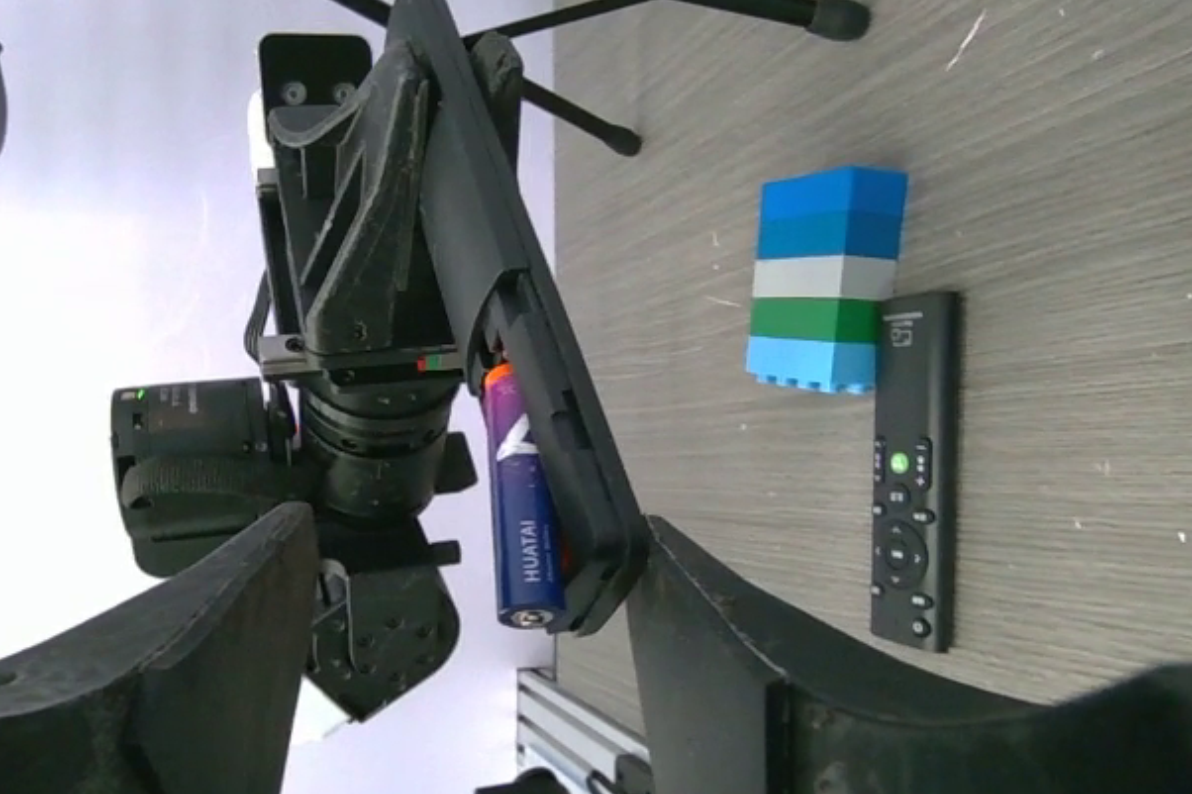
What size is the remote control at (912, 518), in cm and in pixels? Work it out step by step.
True size ≈ 15.0 cm
Opposite edges: (909, 643), (920, 293)
Size in the image = √((920 − 909)² + (643 − 293)²) = 350 px
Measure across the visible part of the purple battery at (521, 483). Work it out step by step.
True size ≈ 4.3 cm
Opposite edges: (514, 374), (532, 627)
Size in the image = √((532 − 514)² + (627 − 374)²) = 254 px
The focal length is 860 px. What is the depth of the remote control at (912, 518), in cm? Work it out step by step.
Distance from the camera = focal length × true size / size in the image = 860 × 15.0 / 350 = 36.9 cm
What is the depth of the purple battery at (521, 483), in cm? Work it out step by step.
Distance from the camera = focal length × true size / size in the image = 860 × 4.3 / 254 = 14.6 cm
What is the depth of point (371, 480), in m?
0.312
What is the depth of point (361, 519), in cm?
32.9
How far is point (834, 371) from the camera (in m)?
0.387
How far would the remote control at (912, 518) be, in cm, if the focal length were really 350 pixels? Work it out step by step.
Distance from the camera = focal length × true size / size in the image = 350 × 15.0 / 350 = 15.0 cm
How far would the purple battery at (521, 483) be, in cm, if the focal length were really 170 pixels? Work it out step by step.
Distance from the camera = focal length × true size / size in the image = 170 × 4.3 / 254 = 2.9 cm
